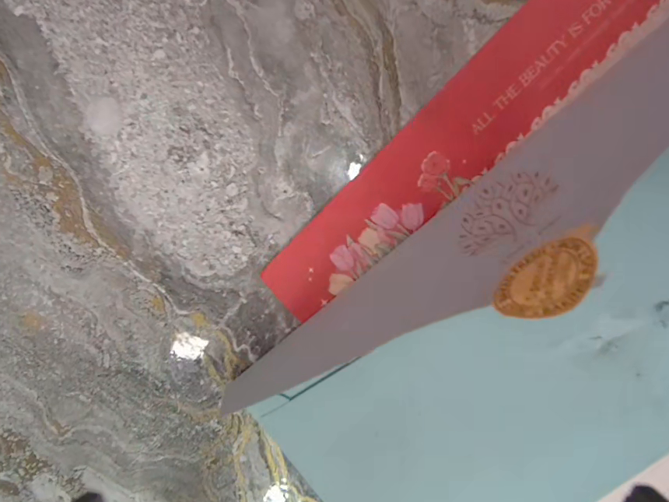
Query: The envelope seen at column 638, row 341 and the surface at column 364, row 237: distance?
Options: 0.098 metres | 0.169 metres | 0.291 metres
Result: 0.098 metres
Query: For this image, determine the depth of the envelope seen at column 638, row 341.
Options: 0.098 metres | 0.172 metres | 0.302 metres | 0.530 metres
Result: 0.172 metres
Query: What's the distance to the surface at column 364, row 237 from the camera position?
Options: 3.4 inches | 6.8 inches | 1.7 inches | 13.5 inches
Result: 6.8 inches
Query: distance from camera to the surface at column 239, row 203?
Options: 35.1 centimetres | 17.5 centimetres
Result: 17.5 centimetres
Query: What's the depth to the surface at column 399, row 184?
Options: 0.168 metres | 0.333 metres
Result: 0.168 metres
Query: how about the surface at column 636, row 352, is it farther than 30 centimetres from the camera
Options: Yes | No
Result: No
